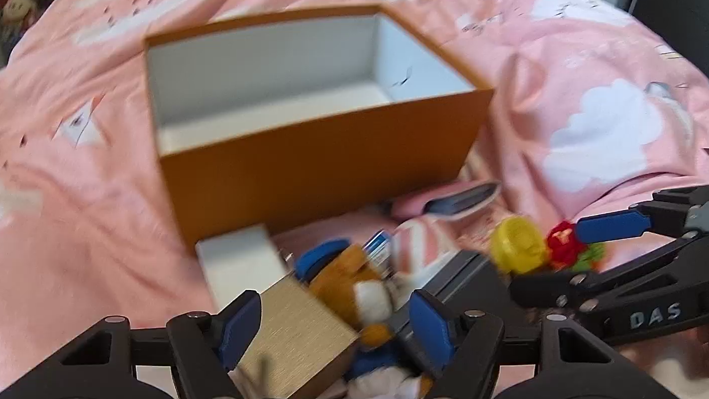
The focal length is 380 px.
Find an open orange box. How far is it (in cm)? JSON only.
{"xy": [322, 154], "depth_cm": 27.6}
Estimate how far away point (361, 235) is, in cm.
33.3
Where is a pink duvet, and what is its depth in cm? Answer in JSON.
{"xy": [57, 173], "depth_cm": 31.5}
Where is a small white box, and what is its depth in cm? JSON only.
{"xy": [238, 264], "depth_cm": 28.5}
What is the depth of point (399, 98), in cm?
45.2
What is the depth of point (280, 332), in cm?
20.4
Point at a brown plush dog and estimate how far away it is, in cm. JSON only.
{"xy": [358, 289], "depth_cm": 24.1}
